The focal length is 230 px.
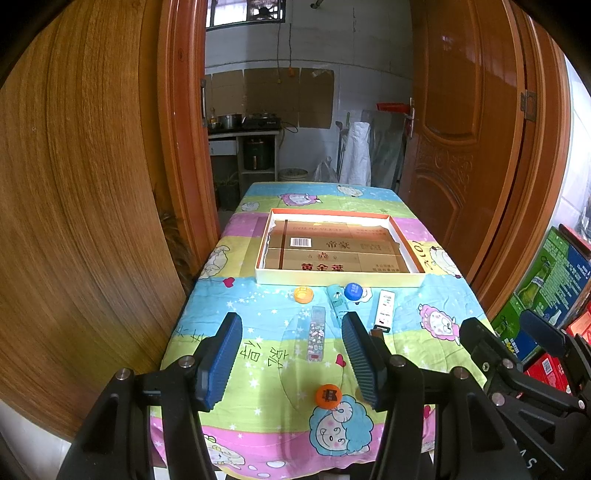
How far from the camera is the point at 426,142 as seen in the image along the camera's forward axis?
35.50 inches

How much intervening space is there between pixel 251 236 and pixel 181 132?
0.27 m

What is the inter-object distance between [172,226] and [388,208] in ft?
2.00

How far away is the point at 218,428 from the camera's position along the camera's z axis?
0.620 ft

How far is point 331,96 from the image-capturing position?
1.84 meters

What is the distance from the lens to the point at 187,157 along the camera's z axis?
0.33 meters

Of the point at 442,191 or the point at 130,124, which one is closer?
the point at 130,124

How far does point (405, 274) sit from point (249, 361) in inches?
11.20

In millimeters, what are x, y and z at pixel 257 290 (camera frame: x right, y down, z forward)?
(-58, 53, 368)

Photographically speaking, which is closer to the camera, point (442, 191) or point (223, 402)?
point (223, 402)

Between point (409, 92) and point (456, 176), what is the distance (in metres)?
1.89

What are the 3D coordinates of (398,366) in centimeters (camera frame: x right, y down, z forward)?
(3.9, 4.0, 7.1)

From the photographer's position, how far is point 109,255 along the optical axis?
0.583ft

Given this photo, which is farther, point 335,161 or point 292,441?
point 335,161

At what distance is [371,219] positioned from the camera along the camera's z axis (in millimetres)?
542

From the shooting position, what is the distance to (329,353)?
0.912 ft

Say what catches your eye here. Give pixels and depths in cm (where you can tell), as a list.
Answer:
- white lighter [385, 307]: 32.7 cm
- clear patterned lighter [317, 332]
- table [259, 417]: 20.5 cm
- orange cap [304, 294]: 35.2 cm
- shallow open box [264, 259]: 42.9 cm
- blue cap [353, 291]: 35.3 cm

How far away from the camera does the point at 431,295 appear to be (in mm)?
356
